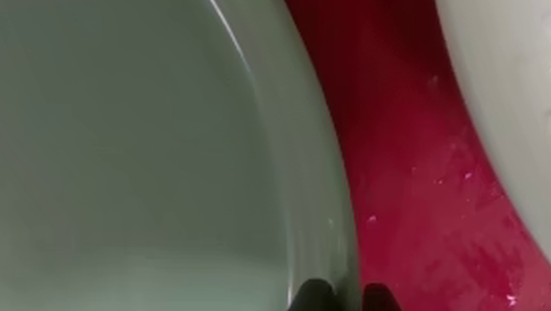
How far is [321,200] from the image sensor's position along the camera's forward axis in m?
0.108

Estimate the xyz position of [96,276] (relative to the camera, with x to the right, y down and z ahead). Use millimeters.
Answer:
(-31, 21, 120)

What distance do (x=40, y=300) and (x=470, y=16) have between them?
90 millimetres

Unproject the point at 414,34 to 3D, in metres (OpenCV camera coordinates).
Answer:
(0.022, -0.019, 0.098)

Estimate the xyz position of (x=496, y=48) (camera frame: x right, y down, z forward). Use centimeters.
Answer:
(3.0, -1.4, 8.3)

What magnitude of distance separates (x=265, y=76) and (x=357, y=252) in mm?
34

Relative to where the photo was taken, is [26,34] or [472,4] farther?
[26,34]

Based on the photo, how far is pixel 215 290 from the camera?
0.381 feet

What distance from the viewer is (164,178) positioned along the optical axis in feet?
0.365

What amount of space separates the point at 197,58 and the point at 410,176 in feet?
0.128

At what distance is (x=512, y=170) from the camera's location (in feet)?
0.277

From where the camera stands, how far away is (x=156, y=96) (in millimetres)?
106

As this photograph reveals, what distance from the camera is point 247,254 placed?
113mm

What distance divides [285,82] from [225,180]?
0.019m

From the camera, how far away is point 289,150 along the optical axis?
106mm

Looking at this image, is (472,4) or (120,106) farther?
(120,106)

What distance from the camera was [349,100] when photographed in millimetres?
103

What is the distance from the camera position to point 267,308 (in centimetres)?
11.5

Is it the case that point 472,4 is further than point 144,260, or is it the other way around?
point 144,260

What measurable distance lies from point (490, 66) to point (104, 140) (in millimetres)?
64

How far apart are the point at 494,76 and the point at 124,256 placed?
0.230 ft
